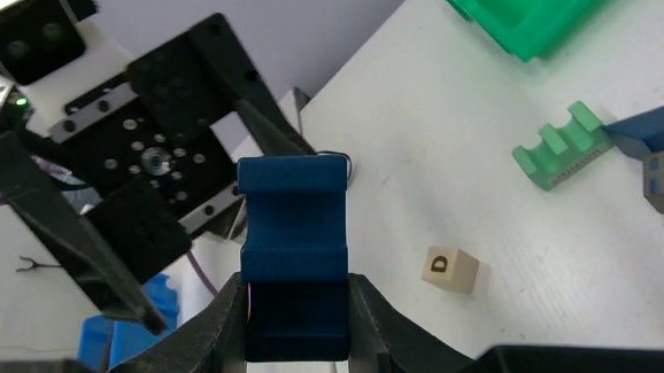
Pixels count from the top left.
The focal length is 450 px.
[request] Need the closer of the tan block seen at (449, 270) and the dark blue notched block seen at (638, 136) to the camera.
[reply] The dark blue notched block is closest.
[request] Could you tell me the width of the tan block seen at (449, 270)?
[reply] Maybe 4.0 centimetres.
